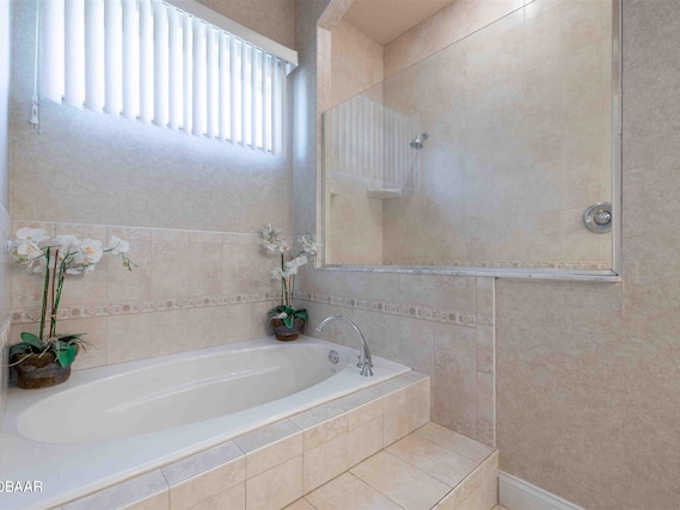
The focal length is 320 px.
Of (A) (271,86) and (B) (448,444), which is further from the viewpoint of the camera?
(A) (271,86)

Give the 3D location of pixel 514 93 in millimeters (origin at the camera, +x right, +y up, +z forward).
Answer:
(1024, 951, 1917)

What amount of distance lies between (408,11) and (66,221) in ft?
8.55

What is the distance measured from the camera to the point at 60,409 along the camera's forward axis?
1.17 m

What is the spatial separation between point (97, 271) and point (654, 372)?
7.00 feet

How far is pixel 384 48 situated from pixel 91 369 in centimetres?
304

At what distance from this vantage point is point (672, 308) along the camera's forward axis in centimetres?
92

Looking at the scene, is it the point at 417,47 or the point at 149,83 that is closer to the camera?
the point at 149,83

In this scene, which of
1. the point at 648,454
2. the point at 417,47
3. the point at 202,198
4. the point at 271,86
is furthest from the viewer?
the point at 417,47

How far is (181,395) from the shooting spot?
59.4 inches

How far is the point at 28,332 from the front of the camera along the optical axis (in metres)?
1.29

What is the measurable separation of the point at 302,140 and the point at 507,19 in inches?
55.0

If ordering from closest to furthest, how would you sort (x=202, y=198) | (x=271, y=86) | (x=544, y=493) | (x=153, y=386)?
(x=544, y=493) < (x=153, y=386) < (x=202, y=198) < (x=271, y=86)

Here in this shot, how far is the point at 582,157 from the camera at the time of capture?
1.62m

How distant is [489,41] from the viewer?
1956 mm

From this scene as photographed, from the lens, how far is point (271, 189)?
2109 millimetres

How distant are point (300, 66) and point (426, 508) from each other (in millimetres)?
2459

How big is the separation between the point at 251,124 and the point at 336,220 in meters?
0.82

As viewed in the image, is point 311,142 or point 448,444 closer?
point 448,444

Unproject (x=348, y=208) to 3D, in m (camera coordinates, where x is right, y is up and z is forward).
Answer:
(0.05, 0.33, 2.28)

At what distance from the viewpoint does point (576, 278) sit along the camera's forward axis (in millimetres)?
1074

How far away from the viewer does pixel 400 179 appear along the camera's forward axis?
2.42 m

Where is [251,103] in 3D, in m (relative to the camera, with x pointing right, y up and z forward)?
(-0.57, 0.97, 2.02)
